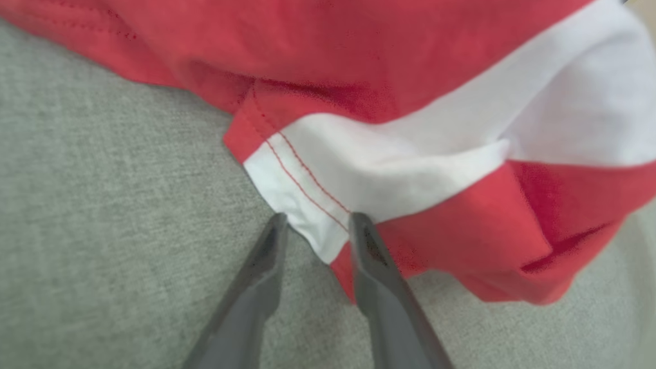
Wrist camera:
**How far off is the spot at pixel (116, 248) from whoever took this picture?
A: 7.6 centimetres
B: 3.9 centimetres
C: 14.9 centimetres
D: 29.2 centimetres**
A

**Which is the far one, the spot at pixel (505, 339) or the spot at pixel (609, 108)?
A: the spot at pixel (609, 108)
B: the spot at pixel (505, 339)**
B

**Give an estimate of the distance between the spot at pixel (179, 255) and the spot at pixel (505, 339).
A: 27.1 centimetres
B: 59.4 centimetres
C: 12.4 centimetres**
C

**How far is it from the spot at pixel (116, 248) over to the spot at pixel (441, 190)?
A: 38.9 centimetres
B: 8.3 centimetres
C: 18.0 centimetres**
B

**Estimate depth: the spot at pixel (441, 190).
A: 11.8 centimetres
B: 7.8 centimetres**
B

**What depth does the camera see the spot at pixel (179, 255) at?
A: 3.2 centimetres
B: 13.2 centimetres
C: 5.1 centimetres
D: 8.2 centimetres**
D

